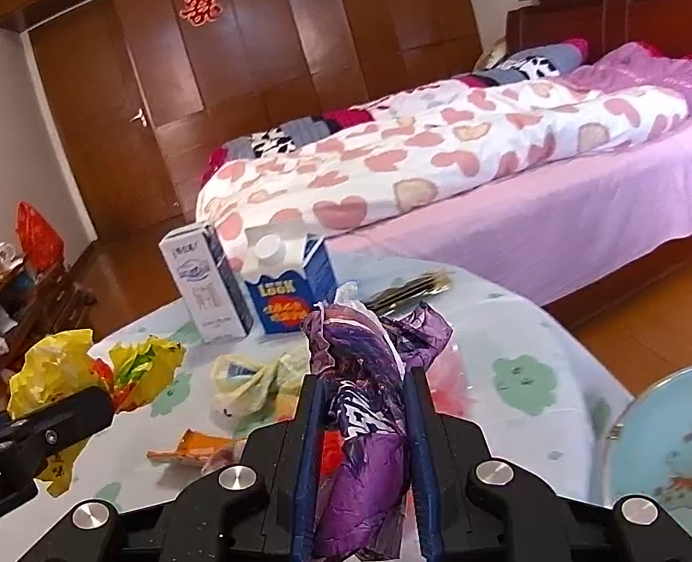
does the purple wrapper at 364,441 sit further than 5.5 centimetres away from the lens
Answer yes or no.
yes
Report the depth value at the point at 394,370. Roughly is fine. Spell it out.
thirteen centimetres
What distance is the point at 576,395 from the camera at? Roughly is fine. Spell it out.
thirty centimetres
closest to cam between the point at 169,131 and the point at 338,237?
the point at 338,237
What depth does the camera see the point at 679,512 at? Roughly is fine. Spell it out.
thirty-four centimetres
